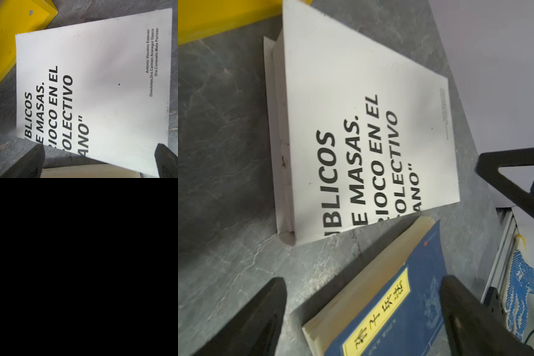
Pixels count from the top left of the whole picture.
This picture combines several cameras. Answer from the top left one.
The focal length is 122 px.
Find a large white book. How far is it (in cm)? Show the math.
Position in the image: (102, 71)
Edges: (90, 157), (93, 21)
Size in pixels = √((93 - 90)² + (157 - 21)²) = 136 px
Actual size ≈ 15.4 cm
Distance = focal length · actual size / size in pixels = 122 · 15.4 / 136 = 13.8 cm
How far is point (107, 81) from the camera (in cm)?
13.8
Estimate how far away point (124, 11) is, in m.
0.178
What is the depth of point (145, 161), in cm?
12.4
